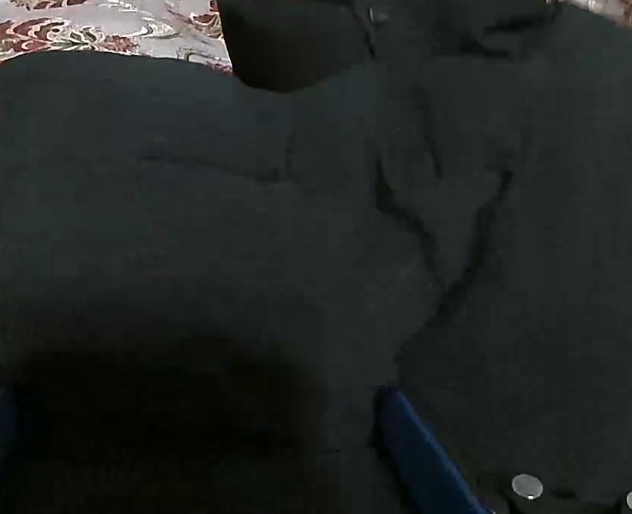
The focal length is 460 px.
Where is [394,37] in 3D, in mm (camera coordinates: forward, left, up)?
(247, -51, 125)

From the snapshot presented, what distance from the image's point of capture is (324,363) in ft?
0.376

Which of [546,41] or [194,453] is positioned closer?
[194,453]

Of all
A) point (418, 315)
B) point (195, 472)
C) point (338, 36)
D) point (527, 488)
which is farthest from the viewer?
point (338, 36)

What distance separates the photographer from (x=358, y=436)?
11.1 centimetres

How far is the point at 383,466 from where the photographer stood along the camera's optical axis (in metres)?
0.105

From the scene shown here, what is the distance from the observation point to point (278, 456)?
0.104 meters

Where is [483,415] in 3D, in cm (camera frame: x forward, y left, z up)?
(12.3, -5.0, -4.4)

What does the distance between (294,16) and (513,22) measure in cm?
14.9

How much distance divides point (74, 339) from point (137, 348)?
1.5 centimetres

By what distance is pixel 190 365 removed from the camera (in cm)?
10.2

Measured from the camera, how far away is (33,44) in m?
0.278

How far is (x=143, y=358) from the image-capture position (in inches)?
3.91

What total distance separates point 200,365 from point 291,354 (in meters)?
0.022

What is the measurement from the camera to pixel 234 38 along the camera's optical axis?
9.57 inches

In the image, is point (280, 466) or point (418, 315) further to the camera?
point (418, 315)

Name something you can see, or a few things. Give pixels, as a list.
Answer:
- bulky black padded jacket (283, 205)
